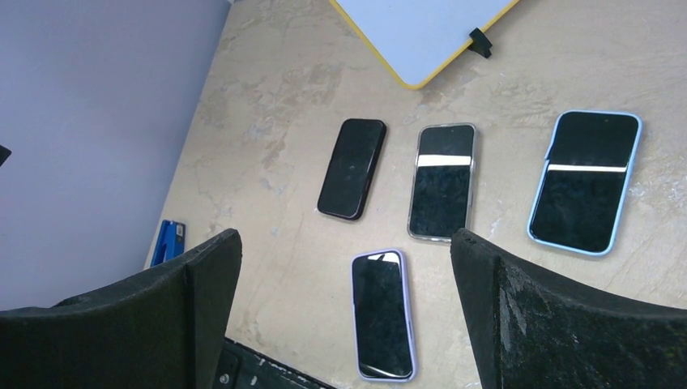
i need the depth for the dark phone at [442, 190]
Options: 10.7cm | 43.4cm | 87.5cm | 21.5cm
43.4cm
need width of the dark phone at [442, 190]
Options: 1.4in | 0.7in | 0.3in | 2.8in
2.8in
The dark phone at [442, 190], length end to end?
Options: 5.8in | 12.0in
5.8in
